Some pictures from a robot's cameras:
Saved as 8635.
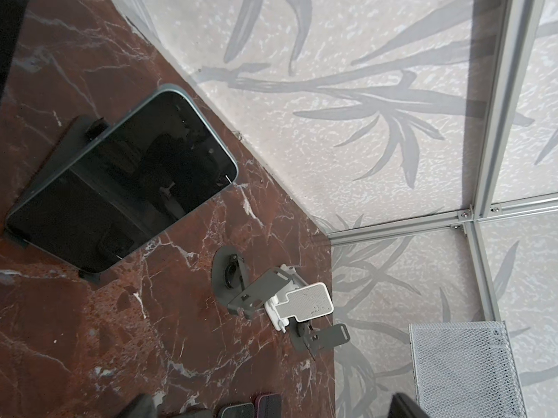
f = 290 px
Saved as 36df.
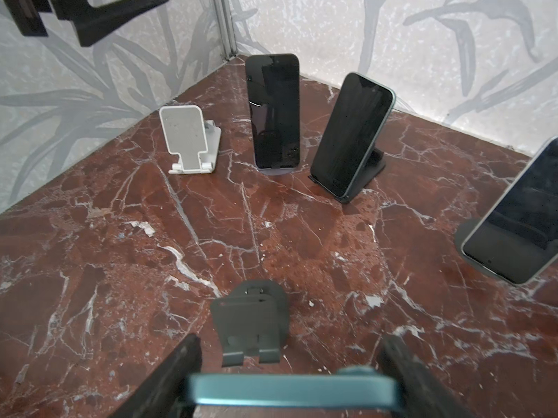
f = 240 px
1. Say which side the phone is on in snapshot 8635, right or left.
left
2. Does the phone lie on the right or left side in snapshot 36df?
right
